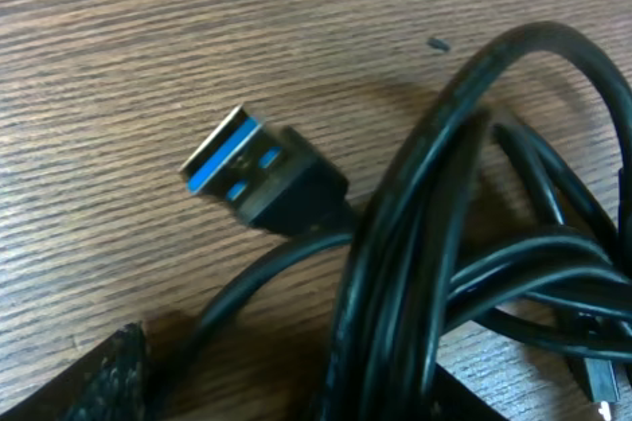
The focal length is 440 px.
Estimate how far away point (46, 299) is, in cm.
9.6
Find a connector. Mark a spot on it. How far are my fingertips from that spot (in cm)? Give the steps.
Where the fingertips would meet: pixel (262, 350), depth ~ 9.5 cm
Connector: pixel (256, 167), depth ~ 9.5 cm
Forward = object depth - fingertip depth = 9.5 - 9.5 = 0.0 cm
Right of the fingertips ~ -0.1 cm
Down from the fingertips ~ -4.0 cm
Distance = sqrt(forward**2 + right**2 + down**2) = sqrt(0.0**2 + (-0.1)**2 + (-4.0)**2) = 4.0 cm
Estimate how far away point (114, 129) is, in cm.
10.0
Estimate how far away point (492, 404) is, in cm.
12.2
